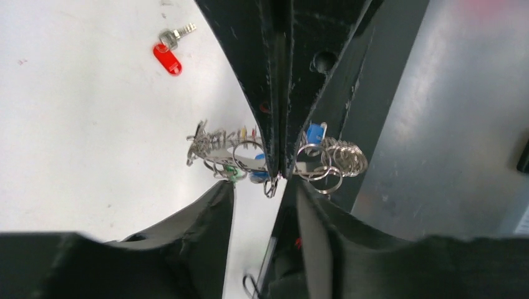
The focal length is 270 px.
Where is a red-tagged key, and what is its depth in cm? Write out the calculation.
Position in the image: (164, 55)
Opposite edges: (155, 45), (179, 73)
Size in the image = √((179 - 155)² + (73 - 45)²) = 37 px
Physical size ≈ 4.9 cm
Distance from the camera = focal length · physical size / size in the image = 270 · 4.9 / 37 = 35.8 cm
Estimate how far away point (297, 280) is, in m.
0.444
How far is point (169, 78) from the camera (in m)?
0.392
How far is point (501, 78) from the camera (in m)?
0.429
